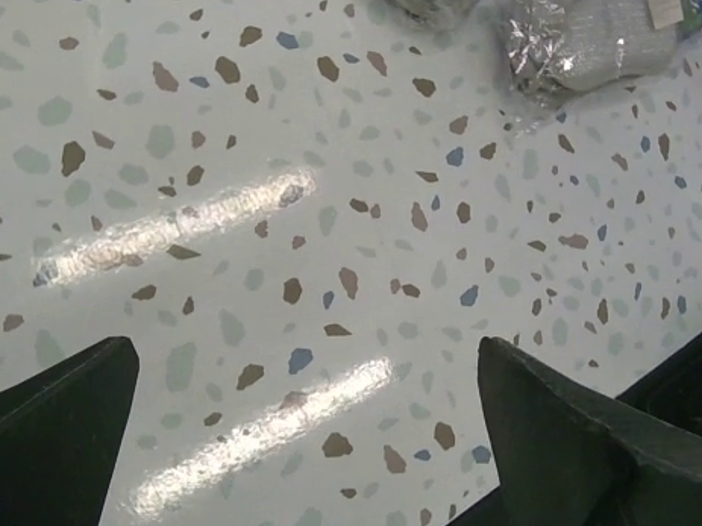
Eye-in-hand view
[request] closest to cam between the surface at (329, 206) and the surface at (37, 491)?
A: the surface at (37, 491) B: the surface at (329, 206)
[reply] A
